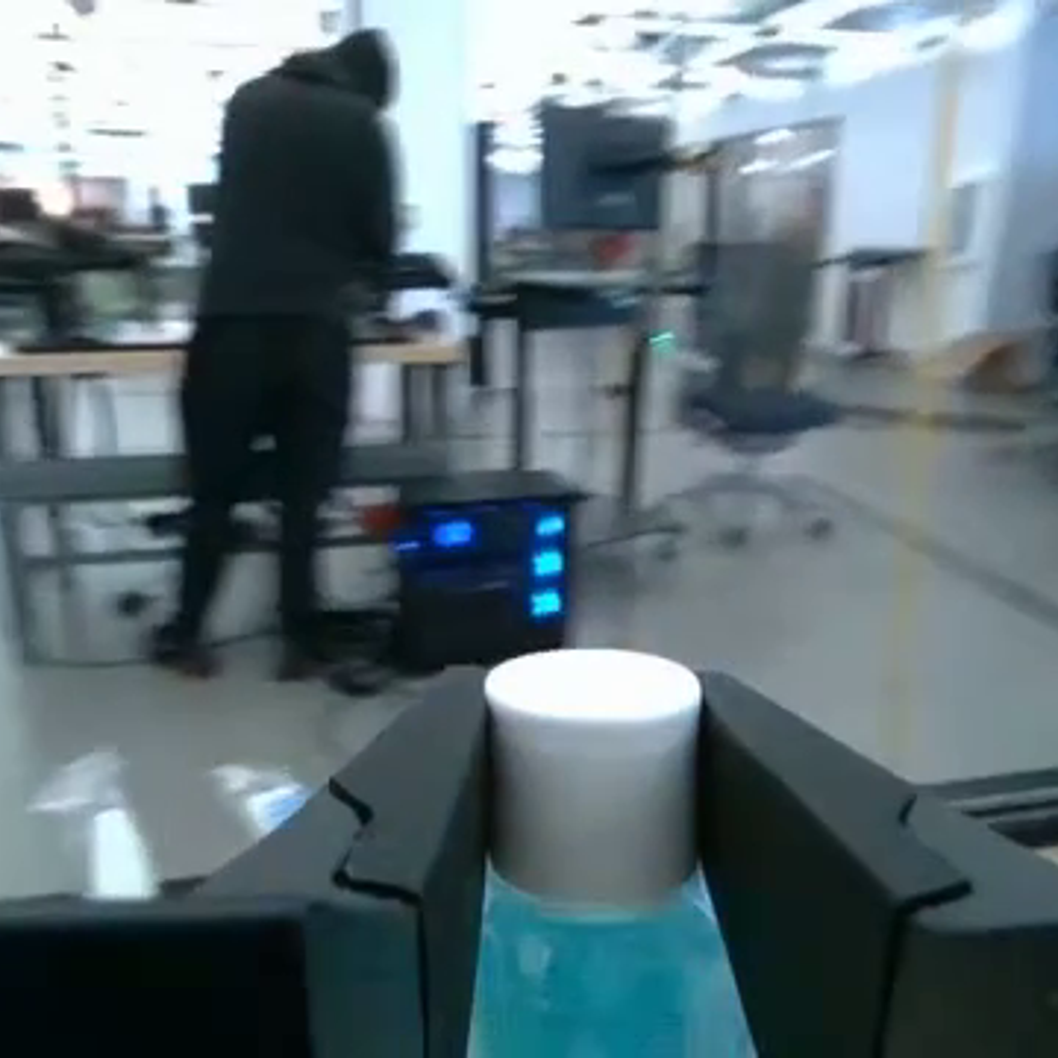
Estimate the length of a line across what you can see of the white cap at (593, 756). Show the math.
True span ≈ 2.7 cm
Endpoints: (593, 650), (593, 906)
Span in the image = 906 − 650 = 256 px
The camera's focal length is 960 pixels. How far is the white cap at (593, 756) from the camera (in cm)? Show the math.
Depth = focal length × true span ÷ span in the image = 960 × 2.7 ÷ 256 = 10.1 cm
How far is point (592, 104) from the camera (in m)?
2.88
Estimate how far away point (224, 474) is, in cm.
232.1
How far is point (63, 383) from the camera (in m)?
2.85
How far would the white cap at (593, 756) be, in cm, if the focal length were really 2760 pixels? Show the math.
Depth = focal length × true span ÷ span in the image = 2760 × 2.7 ÷ 256 = 29.1 cm
